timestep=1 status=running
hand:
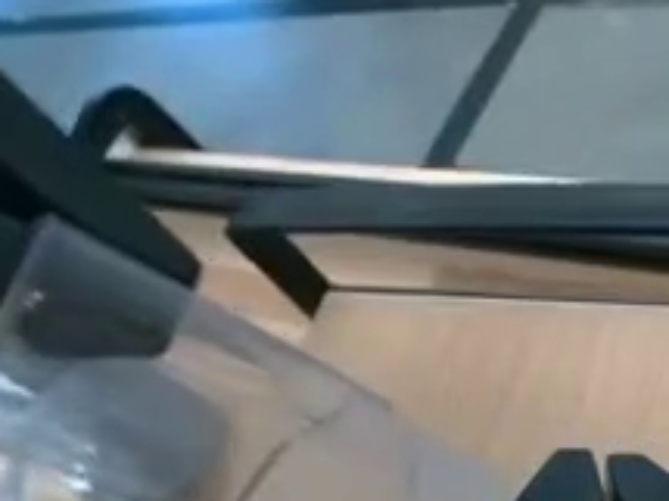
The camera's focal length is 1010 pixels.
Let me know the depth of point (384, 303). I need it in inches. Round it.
9
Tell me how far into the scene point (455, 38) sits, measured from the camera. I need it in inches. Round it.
85
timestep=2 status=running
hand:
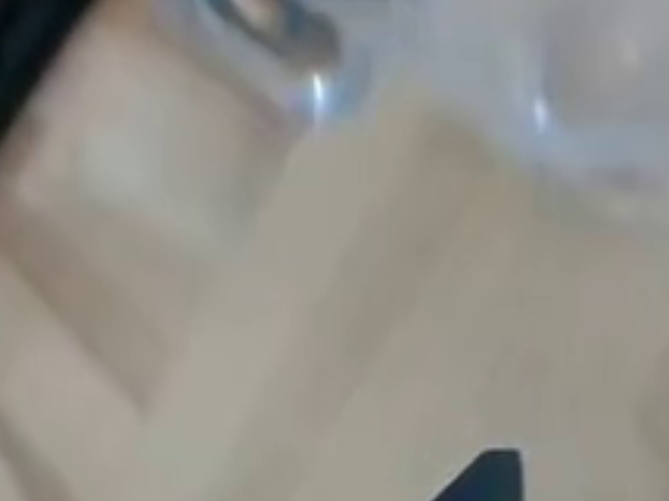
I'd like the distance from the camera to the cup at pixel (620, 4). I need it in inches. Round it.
8
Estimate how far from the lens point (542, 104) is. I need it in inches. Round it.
8
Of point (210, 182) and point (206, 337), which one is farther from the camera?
point (210, 182)
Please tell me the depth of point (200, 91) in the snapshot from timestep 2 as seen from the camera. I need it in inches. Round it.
22
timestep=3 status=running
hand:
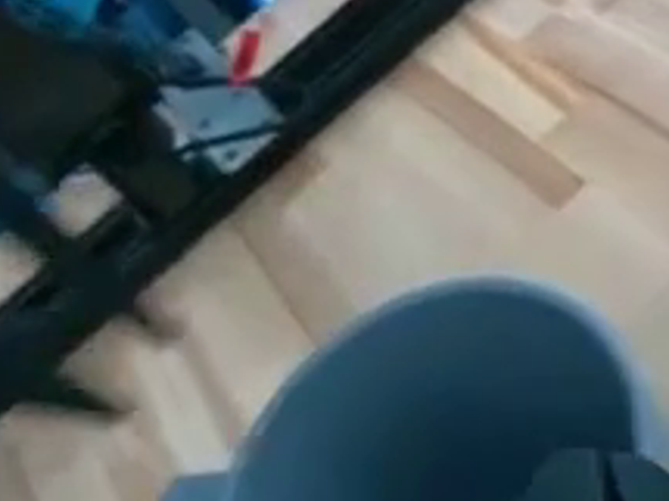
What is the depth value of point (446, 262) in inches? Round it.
22
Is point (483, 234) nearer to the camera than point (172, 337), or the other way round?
point (483, 234)
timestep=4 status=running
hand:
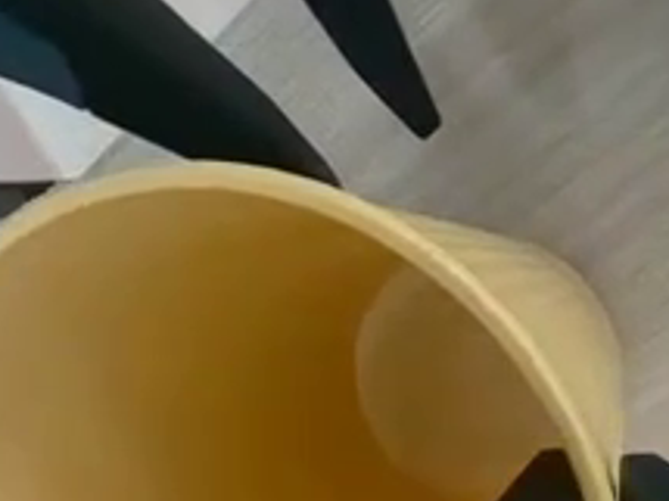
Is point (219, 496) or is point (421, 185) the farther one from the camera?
point (421, 185)
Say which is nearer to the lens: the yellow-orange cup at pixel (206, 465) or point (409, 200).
yellow-orange cup at pixel (206, 465)
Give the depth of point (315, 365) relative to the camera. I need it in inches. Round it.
7
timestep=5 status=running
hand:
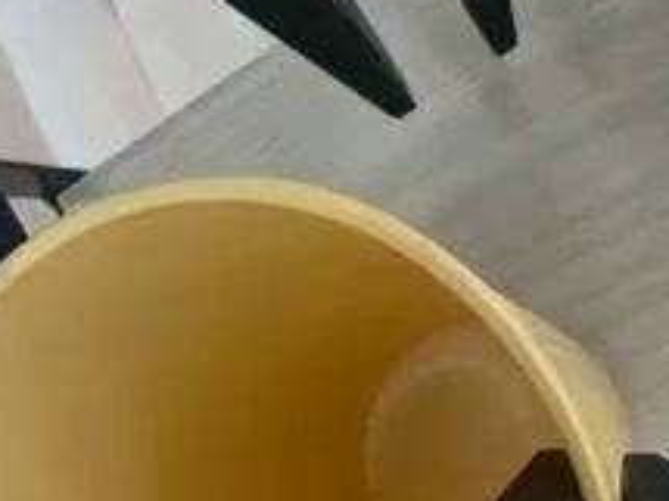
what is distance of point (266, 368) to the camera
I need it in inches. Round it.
6
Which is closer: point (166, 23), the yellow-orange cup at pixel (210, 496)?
yellow-orange cup at pixel (210, 496)
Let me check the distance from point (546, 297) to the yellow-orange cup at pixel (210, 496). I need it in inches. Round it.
3
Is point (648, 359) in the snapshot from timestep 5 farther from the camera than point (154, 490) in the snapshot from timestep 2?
Nope
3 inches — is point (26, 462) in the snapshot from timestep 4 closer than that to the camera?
Nope
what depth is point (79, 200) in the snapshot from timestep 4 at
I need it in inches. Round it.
4
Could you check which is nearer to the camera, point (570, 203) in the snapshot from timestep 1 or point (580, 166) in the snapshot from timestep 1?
point (570, 203) in the snapshot from timestep 1
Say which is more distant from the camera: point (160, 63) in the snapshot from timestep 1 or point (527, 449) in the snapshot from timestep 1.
point (160, 63) in the snapshot from timestep 1
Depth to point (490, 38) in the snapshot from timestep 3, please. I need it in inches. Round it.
26
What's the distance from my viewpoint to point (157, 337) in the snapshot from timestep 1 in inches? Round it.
5
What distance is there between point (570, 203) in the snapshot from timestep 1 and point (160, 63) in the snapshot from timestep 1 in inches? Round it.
110
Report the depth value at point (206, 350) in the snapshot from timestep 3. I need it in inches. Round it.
24
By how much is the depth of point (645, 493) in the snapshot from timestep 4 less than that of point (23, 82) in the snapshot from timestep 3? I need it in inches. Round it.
20
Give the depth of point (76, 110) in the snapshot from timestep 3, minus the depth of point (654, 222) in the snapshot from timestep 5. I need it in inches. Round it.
17
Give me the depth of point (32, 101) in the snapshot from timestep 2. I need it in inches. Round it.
26
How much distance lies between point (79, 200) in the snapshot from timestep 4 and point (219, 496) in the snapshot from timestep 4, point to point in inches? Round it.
3
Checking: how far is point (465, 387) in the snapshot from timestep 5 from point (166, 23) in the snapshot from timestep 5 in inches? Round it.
10
